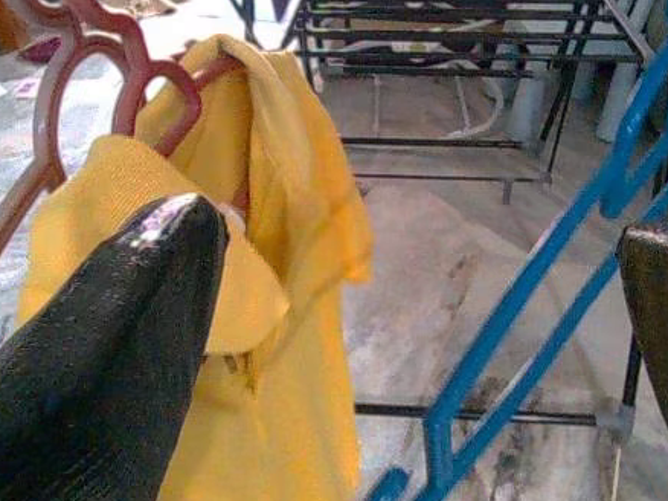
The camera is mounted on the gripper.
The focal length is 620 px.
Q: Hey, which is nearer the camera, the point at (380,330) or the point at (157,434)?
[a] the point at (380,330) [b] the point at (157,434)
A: b
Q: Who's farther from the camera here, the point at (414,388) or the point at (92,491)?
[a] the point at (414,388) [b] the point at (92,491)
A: a
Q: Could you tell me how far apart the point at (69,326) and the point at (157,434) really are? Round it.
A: 2 cm
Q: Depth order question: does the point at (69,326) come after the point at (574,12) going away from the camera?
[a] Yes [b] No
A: b
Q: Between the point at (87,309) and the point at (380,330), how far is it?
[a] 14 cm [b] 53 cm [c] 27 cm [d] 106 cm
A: d
